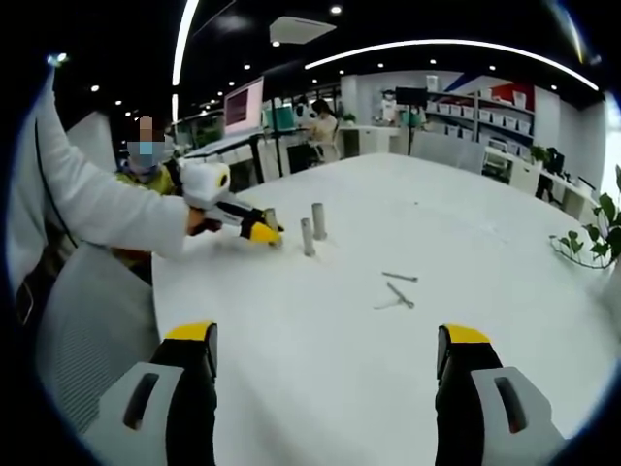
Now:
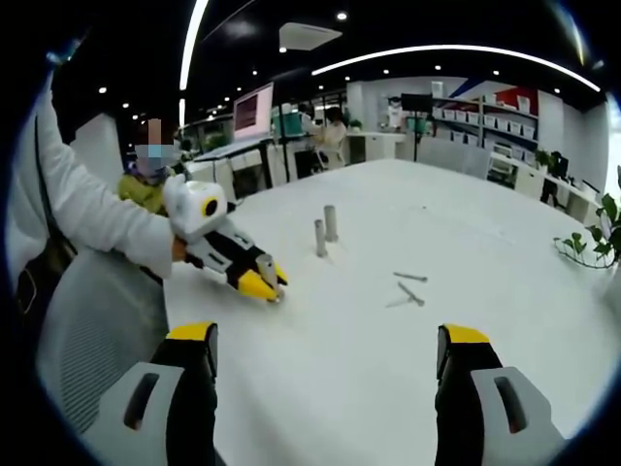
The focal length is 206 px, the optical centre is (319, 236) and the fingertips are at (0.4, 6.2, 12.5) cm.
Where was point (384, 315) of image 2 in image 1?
[374, 316]
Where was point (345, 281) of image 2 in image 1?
[334, 280]
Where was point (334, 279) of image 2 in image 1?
[323, 278]
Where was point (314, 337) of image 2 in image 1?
[304, 338]
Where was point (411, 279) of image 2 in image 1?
[401, 279]
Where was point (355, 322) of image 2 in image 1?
[343, 324]
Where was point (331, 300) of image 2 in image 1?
[319, 300]
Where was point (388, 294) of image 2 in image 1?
[377, 295]
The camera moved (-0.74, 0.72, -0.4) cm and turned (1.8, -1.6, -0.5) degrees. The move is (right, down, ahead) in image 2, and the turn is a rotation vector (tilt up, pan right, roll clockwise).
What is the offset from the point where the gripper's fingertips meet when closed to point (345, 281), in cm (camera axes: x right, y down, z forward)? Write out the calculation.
Same point in image 1: (334, 280)
Lens distortion: small
With the camera's turn undone = (334, 280) rotated by (-1.8, 1.6, 0.5) degrees = (340, 287)
Shift in y = 287 - 281 = 6 px, too small to triangulate
Estimated depth ≈ 28.6 cm
Right of the camera = (x - centre x) × depth / focal length = (345 - 319) × 28.6 / 206 = 3.6 cm
Down from the camera = (y - centre y) × depth / focal length = (281 - 236) × 28.6 / 206 = 6.2 cm
From the fingertips = (right, down, depth) - fingertips = (3.6, 6.2, 28.6) - (0.4, 6.2, 12.5) = (3.2, 0.0, 16.1) cm
Between the fingers? no
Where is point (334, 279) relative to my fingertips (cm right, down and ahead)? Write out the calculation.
Same point in image 1: (323, 278)
Lens distortion: small
With the camera's turn undone = (323, 278) rotated by (-1.8, 1.6, 0.5) degrees = (328, 285)
Shift in x = 328 - 334 = -6 px, too small to triangulate
Estimated depth ≈ 29.1 cm
Right of the camera = (x - centre x) × depth / focal length = (334 - 319) × 29.1 / 206 = 2.1 cm
Down from the camera = (y - centre y) × depth / focal length = (279 - 236) × 29.1 / 206 = 6.1 cm
From the fingertips = (right, down, depth) - fingertips = (2.1, 6.1, 29.1) - (0.4, 6.2, 12.5) = (1.7, -0.1, 16.6) cm
Between the fingers? no
